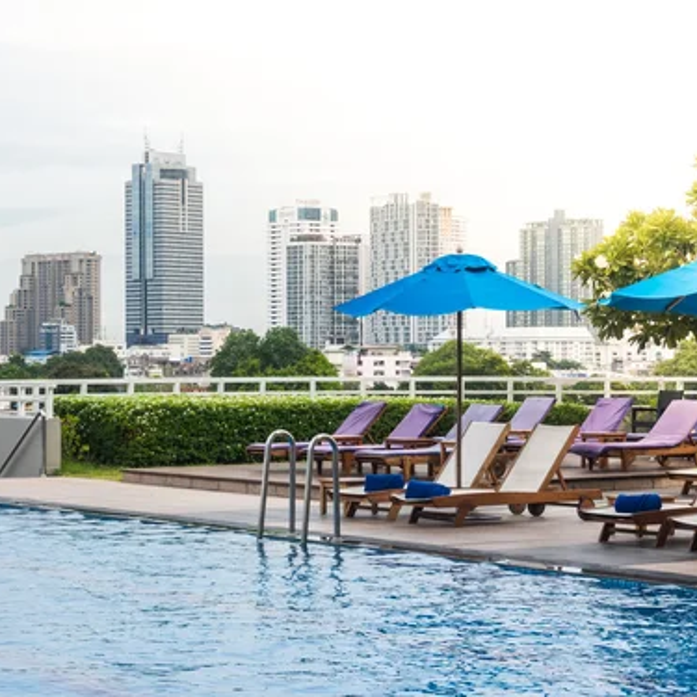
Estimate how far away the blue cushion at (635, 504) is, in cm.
1194.5
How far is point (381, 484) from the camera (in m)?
14.17
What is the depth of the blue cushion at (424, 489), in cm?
1345.3
